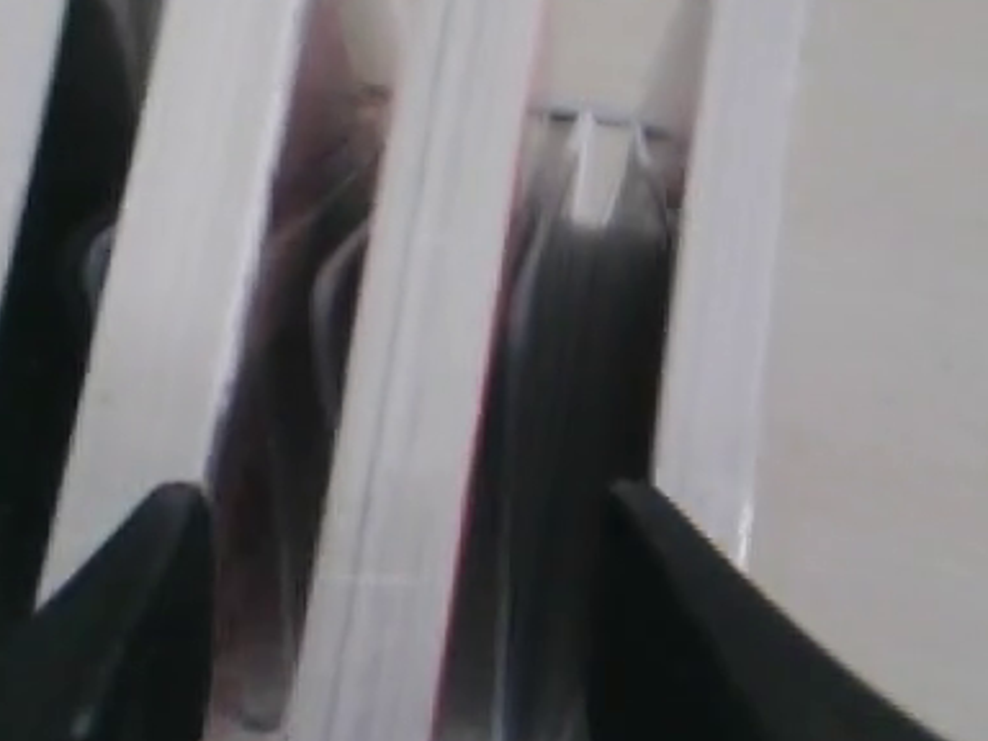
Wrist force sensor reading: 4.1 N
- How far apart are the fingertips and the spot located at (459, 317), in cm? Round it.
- 4 centimetres.
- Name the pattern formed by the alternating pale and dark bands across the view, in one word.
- Stripes
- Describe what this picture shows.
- A blurry close-up shows several long pale strips with dark gaps between them, a plain light surface on the right, and two dark gripper fingertips at the bottom.
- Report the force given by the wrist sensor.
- The wrist force sensor reads 4.1 N.
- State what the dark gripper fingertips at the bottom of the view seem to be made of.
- Black plastic or rubber
